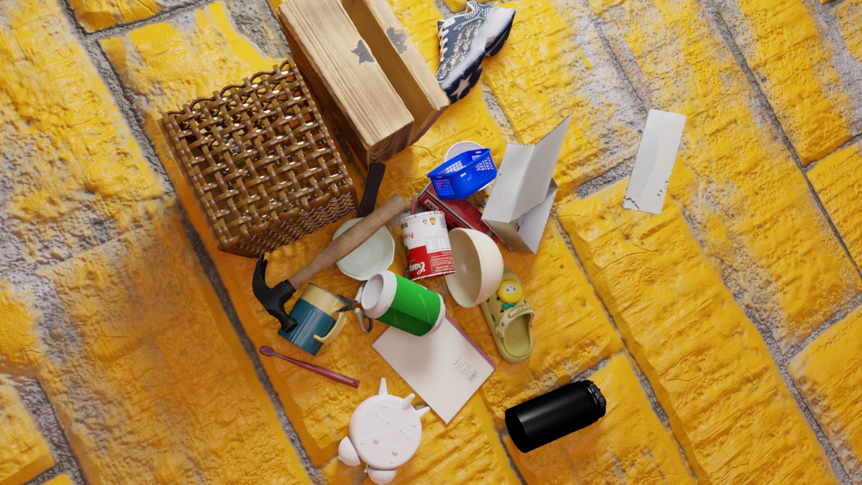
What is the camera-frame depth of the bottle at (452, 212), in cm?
121.4
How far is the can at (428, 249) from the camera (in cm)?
116.0
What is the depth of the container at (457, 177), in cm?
114.9
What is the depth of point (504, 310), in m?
1.159
